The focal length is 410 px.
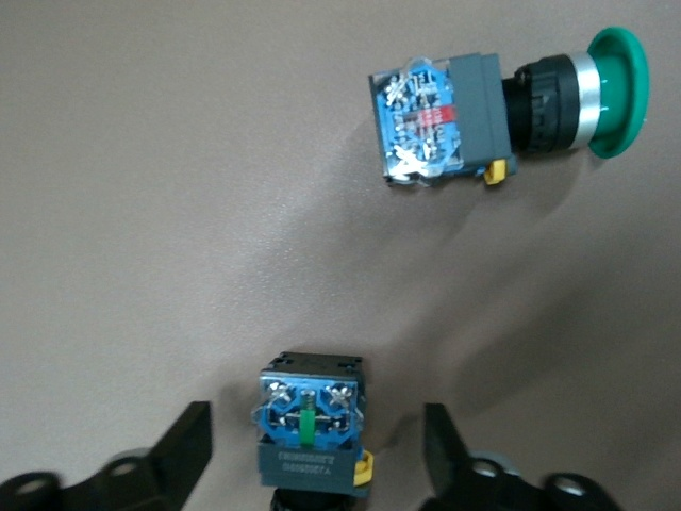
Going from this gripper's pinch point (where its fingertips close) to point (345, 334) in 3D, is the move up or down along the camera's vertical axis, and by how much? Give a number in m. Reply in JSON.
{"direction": "up", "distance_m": 0.033}

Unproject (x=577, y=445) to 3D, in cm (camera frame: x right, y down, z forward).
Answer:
(8.9, 7.1, 15.6)

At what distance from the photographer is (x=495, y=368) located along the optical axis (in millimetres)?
158

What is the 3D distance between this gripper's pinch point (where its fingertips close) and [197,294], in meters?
0.069

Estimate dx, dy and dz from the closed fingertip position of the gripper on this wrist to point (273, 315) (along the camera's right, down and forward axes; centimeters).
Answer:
(-1.7, -4.0, 0.0)

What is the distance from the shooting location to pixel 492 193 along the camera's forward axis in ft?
0.507

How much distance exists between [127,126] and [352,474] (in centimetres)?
15.7

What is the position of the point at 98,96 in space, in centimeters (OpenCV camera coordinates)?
(-10.0, -6.7, 16.7)

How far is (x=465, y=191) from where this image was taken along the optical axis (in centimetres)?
15.6

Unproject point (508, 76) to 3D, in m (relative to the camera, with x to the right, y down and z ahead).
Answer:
(0.061, -0.069, 0.152)

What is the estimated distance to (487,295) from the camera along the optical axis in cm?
15.7

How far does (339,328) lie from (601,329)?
99 millimetres

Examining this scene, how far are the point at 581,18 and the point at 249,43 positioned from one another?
124mm

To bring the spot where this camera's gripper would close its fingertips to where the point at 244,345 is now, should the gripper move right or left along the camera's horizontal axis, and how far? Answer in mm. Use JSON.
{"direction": "left", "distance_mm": 30}

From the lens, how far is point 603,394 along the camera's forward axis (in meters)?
0.154

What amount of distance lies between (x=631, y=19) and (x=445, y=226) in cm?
9.9

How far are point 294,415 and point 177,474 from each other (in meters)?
0.039

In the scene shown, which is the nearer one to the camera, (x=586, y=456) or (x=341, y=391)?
(x=341, y=391)

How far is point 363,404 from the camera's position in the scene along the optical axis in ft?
0.466

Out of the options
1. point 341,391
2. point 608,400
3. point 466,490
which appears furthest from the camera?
point 608,400

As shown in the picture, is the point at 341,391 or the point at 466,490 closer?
the point at 466,490

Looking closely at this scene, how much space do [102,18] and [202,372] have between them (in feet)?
0.488

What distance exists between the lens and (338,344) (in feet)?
0.534

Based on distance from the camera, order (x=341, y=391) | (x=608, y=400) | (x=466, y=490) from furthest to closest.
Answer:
(x=608, y=400) > (x=341, y=391) > (x=466, y=490)

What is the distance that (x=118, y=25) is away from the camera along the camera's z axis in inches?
6.48

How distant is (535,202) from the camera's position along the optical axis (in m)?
0.154

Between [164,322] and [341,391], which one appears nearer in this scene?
[341,391]
